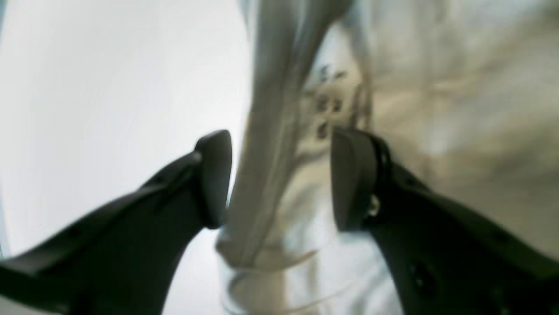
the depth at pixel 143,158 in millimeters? 201
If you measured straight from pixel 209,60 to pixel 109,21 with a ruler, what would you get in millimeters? 103
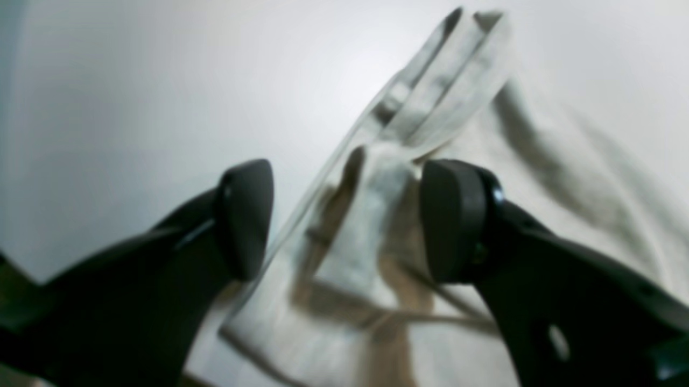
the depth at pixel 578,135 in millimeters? 159
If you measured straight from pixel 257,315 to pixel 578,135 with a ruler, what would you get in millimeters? 187
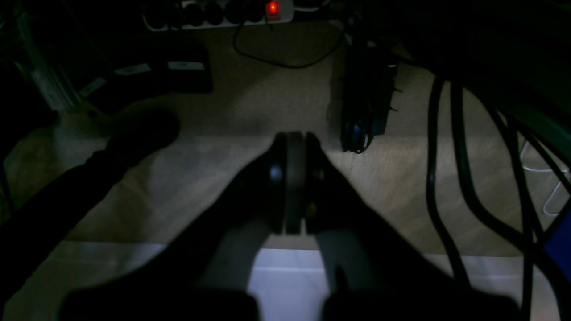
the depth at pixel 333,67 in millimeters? 521
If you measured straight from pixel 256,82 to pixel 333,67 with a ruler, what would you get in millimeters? 172
